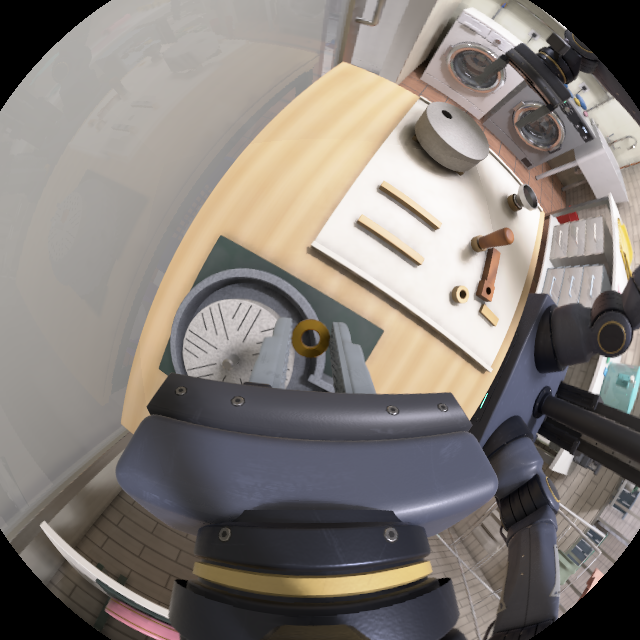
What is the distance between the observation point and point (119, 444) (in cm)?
34.3

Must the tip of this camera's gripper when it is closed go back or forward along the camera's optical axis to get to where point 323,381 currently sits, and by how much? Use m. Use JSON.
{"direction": "forward", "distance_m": 0.109}

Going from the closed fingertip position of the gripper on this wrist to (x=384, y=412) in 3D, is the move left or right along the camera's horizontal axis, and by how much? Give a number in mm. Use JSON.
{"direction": "right", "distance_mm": 27}

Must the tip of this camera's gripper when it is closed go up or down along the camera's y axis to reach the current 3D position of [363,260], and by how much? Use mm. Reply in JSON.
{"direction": "up", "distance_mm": 90}

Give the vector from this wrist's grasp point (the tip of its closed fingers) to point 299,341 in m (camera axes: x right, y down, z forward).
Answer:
(-0.008, 0.007, 0.000)

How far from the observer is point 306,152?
0.292 meters

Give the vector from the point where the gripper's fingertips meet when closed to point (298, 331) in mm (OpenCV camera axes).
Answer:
(-9, -1, -1)

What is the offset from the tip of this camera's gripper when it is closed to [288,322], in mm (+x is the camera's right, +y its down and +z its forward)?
(-14, -7, -13)

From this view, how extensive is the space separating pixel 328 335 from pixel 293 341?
2.5cm

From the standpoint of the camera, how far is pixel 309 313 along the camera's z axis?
265mm

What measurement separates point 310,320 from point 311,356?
26 mm

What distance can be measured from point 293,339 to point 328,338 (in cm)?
2.5

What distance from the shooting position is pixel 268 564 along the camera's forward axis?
0.072 feet

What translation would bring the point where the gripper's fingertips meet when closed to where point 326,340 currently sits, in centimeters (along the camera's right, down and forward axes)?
(1.1, 0.6, 0.1)

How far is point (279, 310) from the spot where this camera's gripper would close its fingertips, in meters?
0.132

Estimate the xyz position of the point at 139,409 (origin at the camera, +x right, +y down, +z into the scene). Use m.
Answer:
(-0.329, 0.163, 0.307)

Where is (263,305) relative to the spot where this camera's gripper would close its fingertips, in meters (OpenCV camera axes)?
(-0.058, -0.025, 0.092)

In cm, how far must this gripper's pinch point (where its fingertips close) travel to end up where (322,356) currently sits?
11.2

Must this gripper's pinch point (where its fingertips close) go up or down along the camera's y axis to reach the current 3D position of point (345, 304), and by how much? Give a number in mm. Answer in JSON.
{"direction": "up", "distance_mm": 30}

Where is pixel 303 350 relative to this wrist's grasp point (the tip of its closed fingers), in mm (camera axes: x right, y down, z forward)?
(-6, 13, 0)
